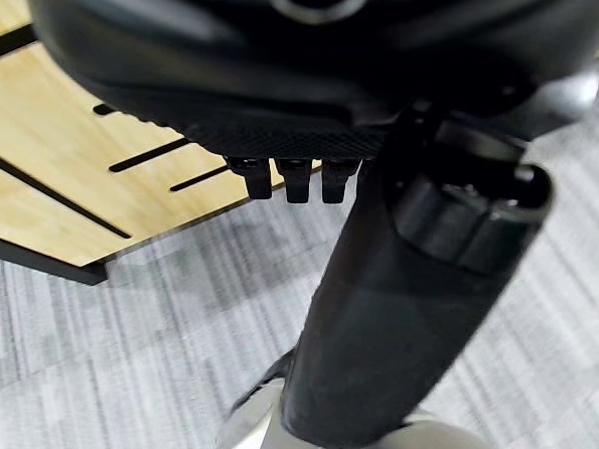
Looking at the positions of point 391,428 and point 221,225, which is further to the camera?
point 221,225

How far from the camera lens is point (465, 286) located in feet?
0.191

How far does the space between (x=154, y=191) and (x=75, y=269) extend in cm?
26.8

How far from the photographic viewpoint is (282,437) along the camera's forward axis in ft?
0.436

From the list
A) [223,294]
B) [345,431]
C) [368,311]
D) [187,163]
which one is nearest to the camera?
[368,311]

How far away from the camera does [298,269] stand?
667 millimetres

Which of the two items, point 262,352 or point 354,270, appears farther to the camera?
point 262,352

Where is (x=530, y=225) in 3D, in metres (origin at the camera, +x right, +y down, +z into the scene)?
(0.041, 0.000, 0.052)

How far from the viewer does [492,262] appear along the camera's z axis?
55mm

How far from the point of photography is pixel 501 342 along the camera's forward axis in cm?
57.1

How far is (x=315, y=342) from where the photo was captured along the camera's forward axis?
82 mm

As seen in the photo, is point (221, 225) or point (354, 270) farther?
point (221, 225)

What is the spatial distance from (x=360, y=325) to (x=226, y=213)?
0.689 metres

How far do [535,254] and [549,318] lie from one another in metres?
0.137

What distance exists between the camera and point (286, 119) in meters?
0.061

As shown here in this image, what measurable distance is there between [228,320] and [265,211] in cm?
25.6

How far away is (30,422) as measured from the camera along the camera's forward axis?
23.41 inches

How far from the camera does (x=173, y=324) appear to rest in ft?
2.118

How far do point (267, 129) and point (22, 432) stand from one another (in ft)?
2.794

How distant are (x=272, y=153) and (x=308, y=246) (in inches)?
23.87

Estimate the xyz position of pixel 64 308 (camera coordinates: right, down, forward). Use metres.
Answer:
(-0.499, 0.181, 0.678)

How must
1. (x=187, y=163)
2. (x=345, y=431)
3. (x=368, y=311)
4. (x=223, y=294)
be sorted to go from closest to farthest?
(x=368, y=311)
(x=345, y=431)
(x=187, y=163)
(x=223, y=294)

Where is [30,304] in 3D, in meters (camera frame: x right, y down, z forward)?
(-0.578, 0.174, 0.687)
